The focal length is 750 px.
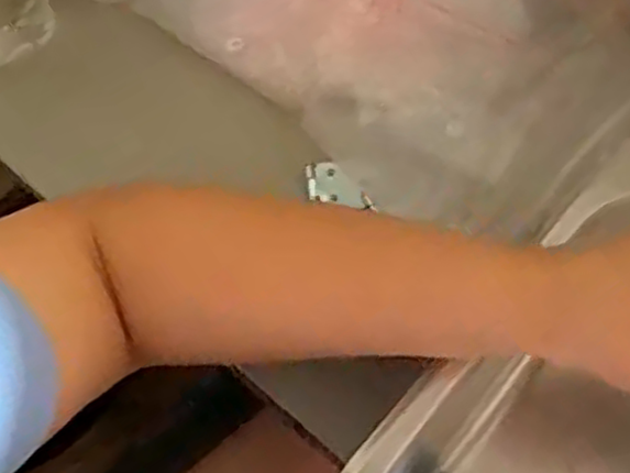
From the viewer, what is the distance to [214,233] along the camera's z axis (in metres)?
0.331

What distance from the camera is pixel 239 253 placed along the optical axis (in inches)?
12.92

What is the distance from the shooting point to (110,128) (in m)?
0.570

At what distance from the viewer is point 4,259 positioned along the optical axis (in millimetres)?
331

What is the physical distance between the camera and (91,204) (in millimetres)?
342

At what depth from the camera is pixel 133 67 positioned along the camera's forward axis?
0.539m

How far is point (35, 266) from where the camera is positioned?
334 mm

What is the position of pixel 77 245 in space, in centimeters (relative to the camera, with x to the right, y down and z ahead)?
(-10.0, 0.3, 33.7)

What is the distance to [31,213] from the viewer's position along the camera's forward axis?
0.342 metres

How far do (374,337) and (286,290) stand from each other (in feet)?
0.138

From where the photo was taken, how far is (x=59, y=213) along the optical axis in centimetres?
34.1

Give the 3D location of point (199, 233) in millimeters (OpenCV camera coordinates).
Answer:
(-48, -2, 332)

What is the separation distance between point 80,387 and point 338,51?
235 millimetres

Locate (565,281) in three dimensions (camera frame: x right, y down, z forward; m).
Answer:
(0.089, 0.016, 0.256)

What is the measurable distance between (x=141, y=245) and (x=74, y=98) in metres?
0.268
